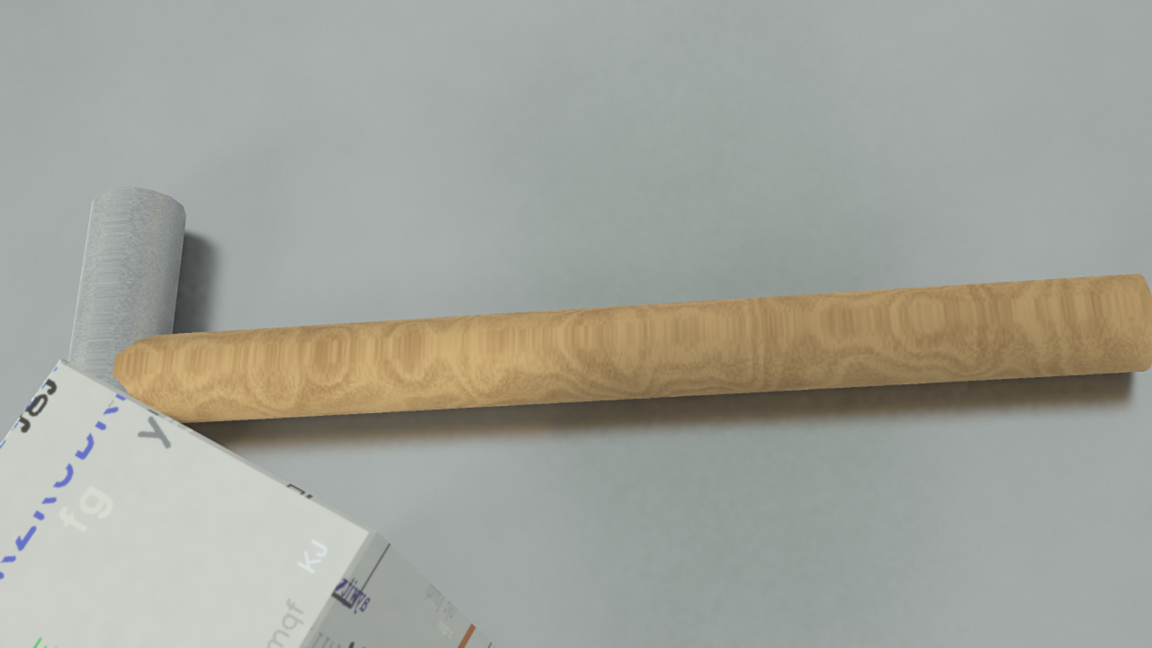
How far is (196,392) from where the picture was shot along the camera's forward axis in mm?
389

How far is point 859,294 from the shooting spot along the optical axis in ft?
1.222

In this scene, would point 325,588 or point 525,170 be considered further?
point 525,170

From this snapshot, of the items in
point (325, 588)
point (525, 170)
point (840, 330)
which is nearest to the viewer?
point (325, 588)

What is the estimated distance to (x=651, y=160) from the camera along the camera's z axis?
42.3 cm

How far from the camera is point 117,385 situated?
39.1cm

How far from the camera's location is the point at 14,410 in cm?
42.1

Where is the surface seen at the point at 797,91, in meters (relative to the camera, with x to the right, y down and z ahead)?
(0.065, -0.068, 0.424)

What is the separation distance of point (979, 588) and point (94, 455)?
222 mm

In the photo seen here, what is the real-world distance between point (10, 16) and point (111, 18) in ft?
0.120

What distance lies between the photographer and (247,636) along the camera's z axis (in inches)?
8.73

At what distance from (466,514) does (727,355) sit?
0.271 ft

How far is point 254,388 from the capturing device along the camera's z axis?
0.387 meters

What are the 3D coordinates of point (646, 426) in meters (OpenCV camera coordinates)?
(0.019, 0.028, 0.390)

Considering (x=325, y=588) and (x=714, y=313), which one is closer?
(x=325, y=588)

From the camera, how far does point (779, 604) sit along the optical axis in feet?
1.200

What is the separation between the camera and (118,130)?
45.6 centimetres

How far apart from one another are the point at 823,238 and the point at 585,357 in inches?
3.16

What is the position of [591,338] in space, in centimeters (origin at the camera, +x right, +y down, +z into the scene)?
(0.4, 0.4, 37.5)

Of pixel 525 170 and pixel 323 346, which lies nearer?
pixel 323 346

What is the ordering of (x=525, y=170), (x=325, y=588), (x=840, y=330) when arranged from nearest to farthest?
(x=325, y=588)
(x=840, y=330)
(x=525, y=170)

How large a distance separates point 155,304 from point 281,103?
0.082 metres

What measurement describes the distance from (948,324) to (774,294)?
0.055 m
